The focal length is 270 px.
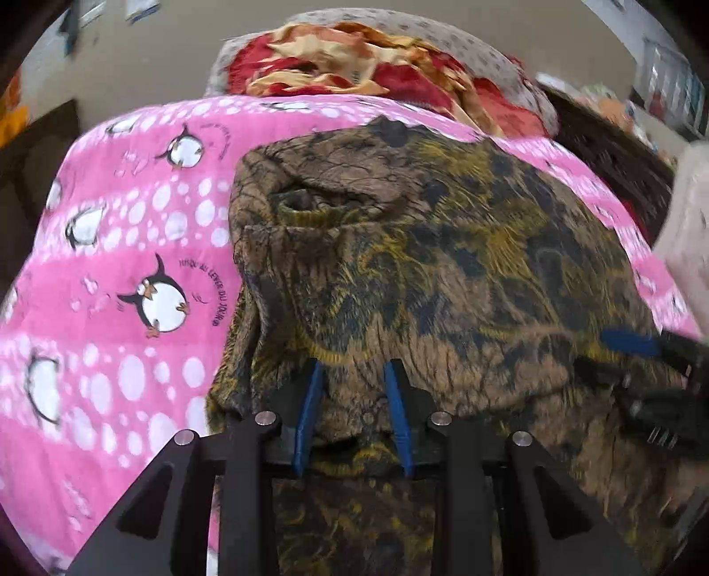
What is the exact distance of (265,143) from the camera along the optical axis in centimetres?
18.8

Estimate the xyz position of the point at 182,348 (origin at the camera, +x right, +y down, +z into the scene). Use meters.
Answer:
(-0.091, 0.027, 0.120)

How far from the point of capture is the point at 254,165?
172mm

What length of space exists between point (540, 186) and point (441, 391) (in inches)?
10.61

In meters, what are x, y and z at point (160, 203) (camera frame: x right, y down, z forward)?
(-0.148, -0.071, 0.159)

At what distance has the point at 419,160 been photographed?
207mm

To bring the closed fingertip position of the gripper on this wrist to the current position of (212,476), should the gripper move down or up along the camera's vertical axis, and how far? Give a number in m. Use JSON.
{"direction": "down", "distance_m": 0.018}

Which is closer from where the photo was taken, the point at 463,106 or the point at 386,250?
the point at 386,250

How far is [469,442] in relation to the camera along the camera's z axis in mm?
63

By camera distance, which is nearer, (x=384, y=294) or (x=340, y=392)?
(x=340, y=392)

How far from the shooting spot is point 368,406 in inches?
4.26

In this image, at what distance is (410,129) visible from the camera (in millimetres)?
223

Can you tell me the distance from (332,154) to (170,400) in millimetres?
199

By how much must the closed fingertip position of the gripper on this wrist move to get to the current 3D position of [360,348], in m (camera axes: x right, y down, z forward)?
(0.003, -0.011, -0.010)

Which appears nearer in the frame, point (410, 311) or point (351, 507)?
point (351, 507)

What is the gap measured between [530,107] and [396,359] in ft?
3.851

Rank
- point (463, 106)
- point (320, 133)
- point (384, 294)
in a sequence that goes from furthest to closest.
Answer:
1. point (463, 106)
2. point (320, 133)
3. point (384, 294)

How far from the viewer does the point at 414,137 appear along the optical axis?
21.6cm

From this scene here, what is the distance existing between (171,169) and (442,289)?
0.731 feet

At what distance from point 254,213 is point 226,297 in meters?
0.051

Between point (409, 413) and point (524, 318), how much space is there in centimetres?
11.1

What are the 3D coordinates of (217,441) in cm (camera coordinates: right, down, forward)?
(-4.2, 4.4, 6.6)

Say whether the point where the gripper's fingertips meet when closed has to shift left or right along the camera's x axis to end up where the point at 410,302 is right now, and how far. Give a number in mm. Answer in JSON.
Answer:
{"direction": "right", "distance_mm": 28}

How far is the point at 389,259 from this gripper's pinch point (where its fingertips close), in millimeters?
59

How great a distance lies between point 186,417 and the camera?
0.330ft

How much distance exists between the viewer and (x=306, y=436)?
7.4 centimetres

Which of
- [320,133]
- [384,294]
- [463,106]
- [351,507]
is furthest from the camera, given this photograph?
[463,106]
